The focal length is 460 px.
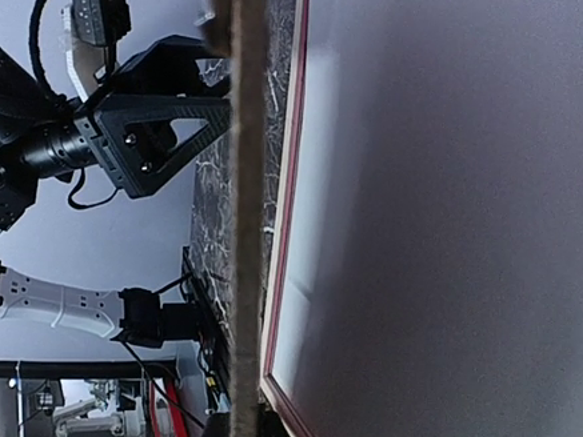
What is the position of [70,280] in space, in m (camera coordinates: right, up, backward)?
(-0.431, -0.126, -0.818)

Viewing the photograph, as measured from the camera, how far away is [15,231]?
0.752m

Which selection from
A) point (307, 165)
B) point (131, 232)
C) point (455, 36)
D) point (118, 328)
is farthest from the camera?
point (131, 232)

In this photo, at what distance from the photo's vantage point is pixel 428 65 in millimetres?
243

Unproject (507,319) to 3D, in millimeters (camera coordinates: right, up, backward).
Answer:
(101, -47, -194)

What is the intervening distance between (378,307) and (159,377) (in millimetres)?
816

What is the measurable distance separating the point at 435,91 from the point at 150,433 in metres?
1.514

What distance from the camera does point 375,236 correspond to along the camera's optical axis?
297 mm

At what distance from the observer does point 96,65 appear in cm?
27.8

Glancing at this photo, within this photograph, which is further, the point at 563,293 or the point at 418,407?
the point at 418,407

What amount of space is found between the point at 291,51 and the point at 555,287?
0.325 meters

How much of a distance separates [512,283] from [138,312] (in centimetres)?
58.7

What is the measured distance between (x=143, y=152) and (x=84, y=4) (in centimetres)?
10.3

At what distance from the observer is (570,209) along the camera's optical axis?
0.540 feet

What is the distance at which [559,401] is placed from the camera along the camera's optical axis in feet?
0.533

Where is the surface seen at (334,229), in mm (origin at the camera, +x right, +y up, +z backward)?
(32, -9, -348)

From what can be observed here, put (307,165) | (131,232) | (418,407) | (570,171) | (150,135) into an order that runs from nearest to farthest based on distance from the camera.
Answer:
(570,171)
(418,407)
(150,135)
(307,165)
(131,232)

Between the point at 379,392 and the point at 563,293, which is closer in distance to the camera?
the point at 563,293

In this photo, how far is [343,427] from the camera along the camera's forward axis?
0.323 m

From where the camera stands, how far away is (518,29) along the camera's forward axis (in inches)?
7.19

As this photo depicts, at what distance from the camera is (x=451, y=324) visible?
229 millimetres

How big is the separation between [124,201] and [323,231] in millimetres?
568

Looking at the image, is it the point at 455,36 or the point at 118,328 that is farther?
the point at 118,328
